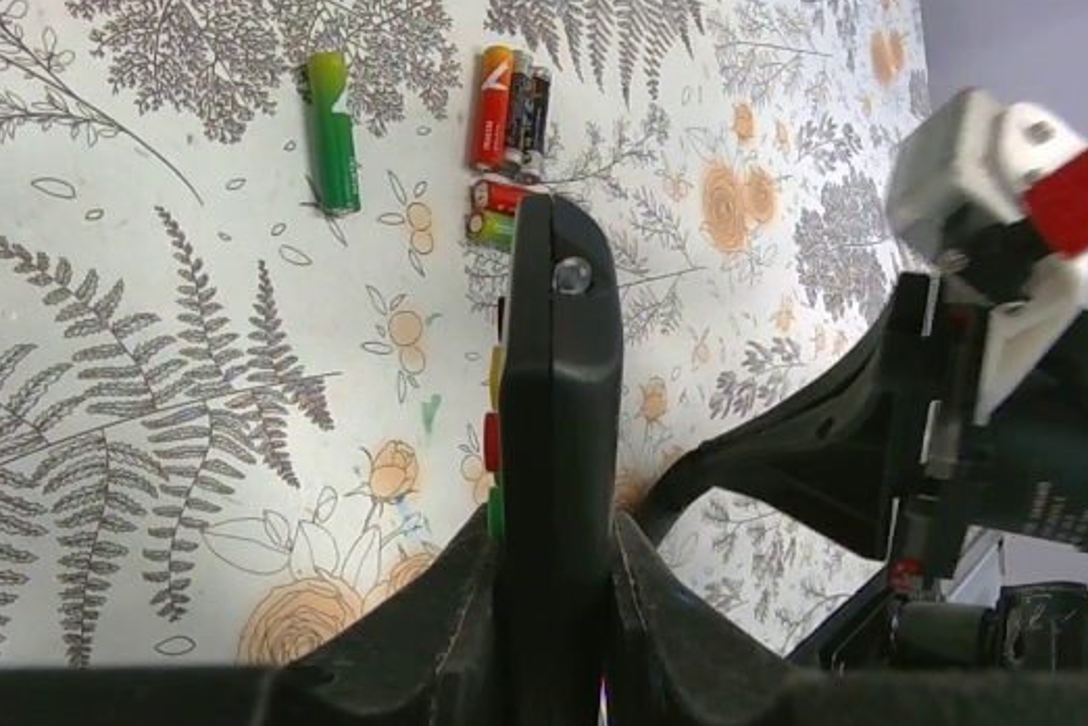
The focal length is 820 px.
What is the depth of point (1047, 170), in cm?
19.4
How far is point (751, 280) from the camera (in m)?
0.42
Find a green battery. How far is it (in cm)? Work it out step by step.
Pixel: (328, 80)
Opposite edges: (324, 52), (341, 214)
Size in pixels = √((341 − 324)² + (214 − 52)²) = 163 px
Actual size ≈ 4.4 cm
Distance = focal length × actual size / size in pixels = 820 × 4.4 / 163 = 22.1 cm
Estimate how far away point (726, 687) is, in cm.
7.1
